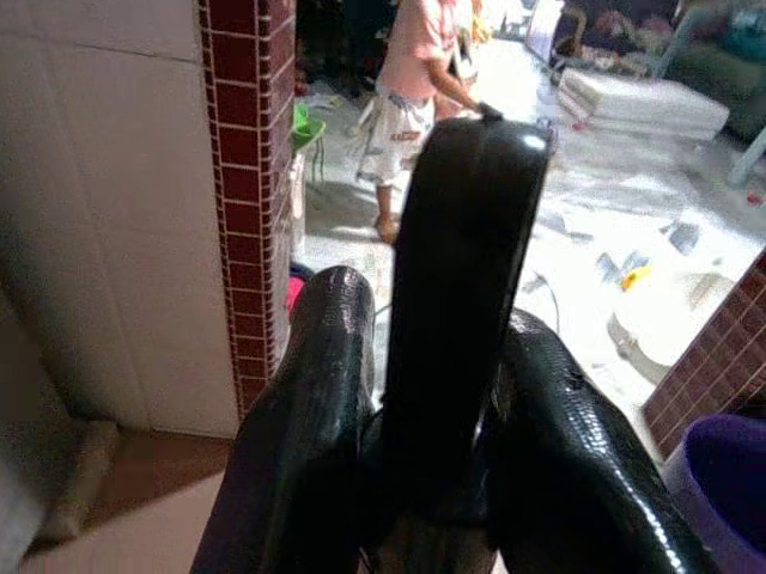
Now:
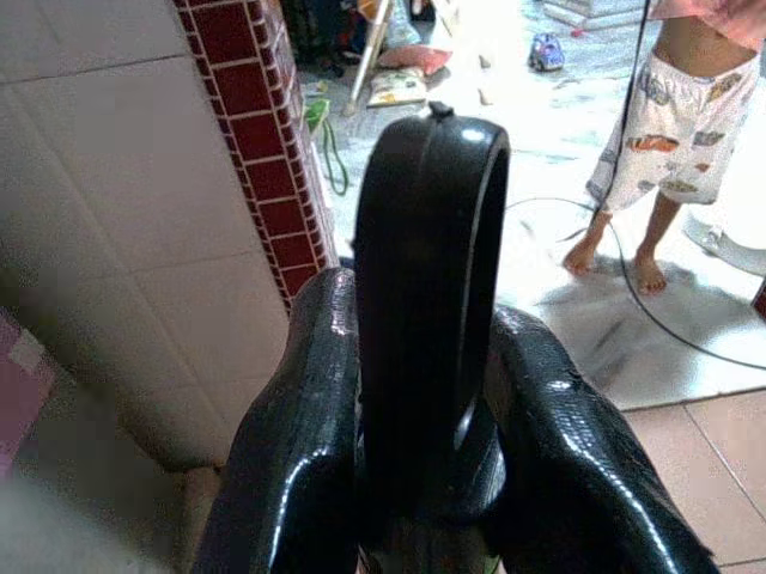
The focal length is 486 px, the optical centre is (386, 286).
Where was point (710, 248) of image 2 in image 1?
[623, 350]
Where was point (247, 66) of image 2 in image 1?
[246, 88]
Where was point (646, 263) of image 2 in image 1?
hidden
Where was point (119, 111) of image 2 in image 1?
[125, 91]
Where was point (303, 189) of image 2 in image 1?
[266, 200]
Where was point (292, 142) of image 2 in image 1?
[267, 159]
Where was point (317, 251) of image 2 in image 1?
[265, 255]
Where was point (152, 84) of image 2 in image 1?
[161, 78]
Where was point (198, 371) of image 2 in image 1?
[129, 331]
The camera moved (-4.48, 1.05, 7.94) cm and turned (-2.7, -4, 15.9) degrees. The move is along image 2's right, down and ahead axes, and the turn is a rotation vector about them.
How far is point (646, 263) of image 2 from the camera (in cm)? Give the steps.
Match in image 1: hidden, so can't triangulate
Depth by eye ≈ 117.7 cm
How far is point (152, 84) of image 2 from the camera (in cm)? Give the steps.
Match in image 1: (161, 78)
Lens distortion: small
With the camera's turn undone = (161, 78) rotated by (2.7, 4, -15.9) degrees = (147, 123)
Parallax in y = 123 − 84 = 39 px
Pixels from centre = 123 − 286 = -163 px
Depth = (focal length × move down − pixels from centre × move ahead) / parallax = (486 × 1.05 − (-163) × 7.94) / 39 = (510.3 − (-1294.22)) / 39 = 1804.52 / 39 = 46.3 cm
